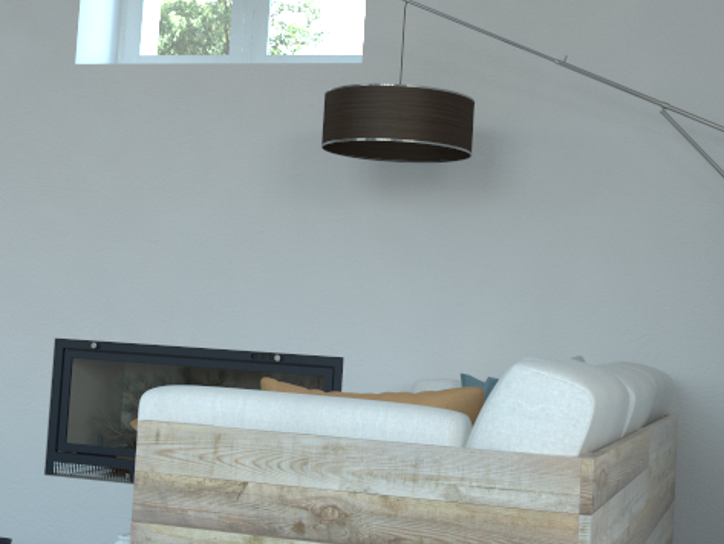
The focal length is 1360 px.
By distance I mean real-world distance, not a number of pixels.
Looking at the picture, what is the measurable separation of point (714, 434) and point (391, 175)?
1.36m

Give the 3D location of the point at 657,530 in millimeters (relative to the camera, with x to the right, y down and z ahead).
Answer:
(775, 679, 3591)

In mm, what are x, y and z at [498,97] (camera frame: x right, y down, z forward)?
(458, -588, 4569)

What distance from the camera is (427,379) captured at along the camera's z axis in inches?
172

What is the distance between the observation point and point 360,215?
468cm

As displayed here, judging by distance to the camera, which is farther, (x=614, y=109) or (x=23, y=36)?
(x=23, y=36)

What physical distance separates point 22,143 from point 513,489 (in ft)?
11.0

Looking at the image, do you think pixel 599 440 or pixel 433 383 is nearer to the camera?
pixel 599 440

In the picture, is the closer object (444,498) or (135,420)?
(444,498)

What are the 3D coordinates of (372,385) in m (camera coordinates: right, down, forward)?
(0.04, 0.39, 4.63)

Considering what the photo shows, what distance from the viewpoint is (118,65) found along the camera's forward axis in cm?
498

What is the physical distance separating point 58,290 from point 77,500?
0.77 meters

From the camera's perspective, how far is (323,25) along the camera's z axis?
5102 millimetres

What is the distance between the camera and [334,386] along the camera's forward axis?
4670 millimetres

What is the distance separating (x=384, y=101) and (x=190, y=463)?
6.18 ft

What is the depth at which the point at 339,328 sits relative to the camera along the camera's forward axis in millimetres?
4675

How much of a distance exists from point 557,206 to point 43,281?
6.29 feet

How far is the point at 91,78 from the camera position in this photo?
501 centimetres

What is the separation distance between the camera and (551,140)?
4.51m

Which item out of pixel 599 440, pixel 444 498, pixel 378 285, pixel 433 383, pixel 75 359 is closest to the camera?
pixel 444 498

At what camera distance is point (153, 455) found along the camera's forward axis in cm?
239

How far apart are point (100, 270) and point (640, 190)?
1.95 meters

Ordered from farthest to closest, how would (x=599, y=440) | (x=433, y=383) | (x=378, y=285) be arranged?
(x=378, y=285) > (x=433, y=383) > (x=599, y=440)
